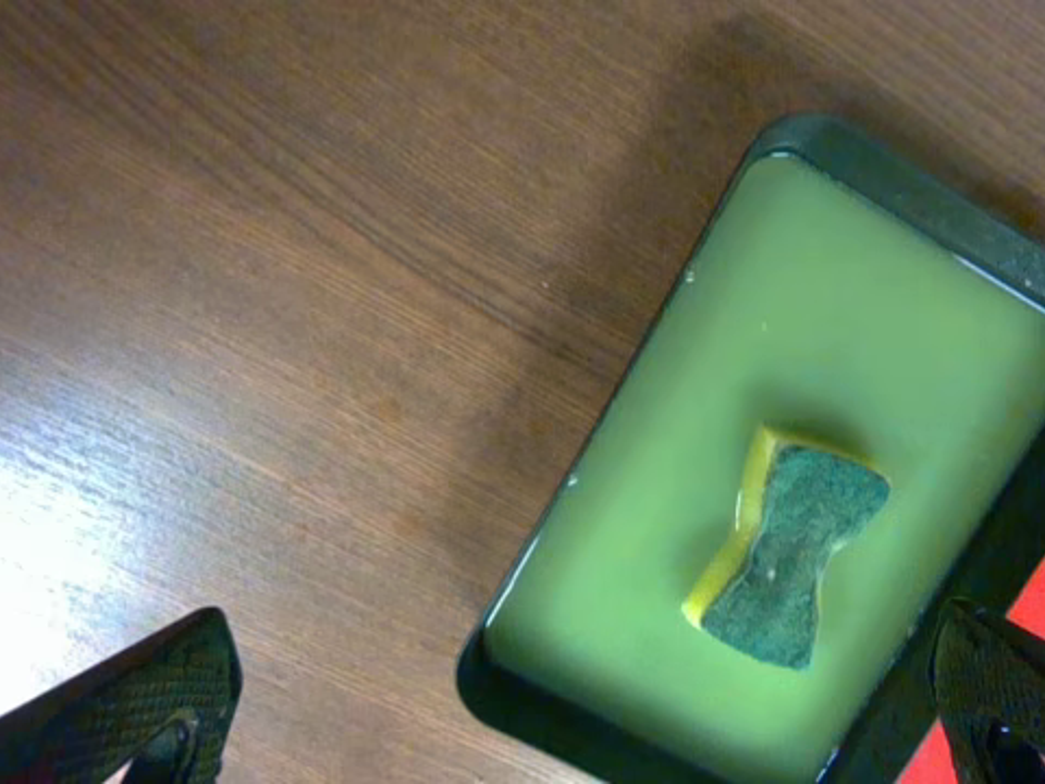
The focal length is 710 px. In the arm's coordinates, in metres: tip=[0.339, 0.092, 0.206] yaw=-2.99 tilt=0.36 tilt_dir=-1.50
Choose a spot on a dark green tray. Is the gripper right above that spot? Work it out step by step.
Dark green tray: pixel (871, 327)
Going straight down, the gripper lands at: (573, 421)
Gap right in the picture ≈ 0.129 m
Gap up in the picture ≈ 0.042 m
Picture right, in the arm's axes = (cos(yaw), sin(yaw)) = (cos(-2.99), sin(-2.99)) = (-0.989, -0.151)
Picture up, in the arm's axes = (-sin(yaw), cos(yaw)) = (0.151, -0.989)
Move = gap right × picture right + gap up × picture up = 0.129 × (-0.989, -0.151) + 0.042 × (0.151, -0.989) = (-0.121, -0.061) m
New position = tip + move = (0.339, 0.092) + (-0.121, -0.061) = (0.218, 0.031) m
Length of the move = √((-0.121)² + (-0.061)²) = 0.136 m
Lined up (within 0.02 m)? 0.136 ≥ 0.02, so no
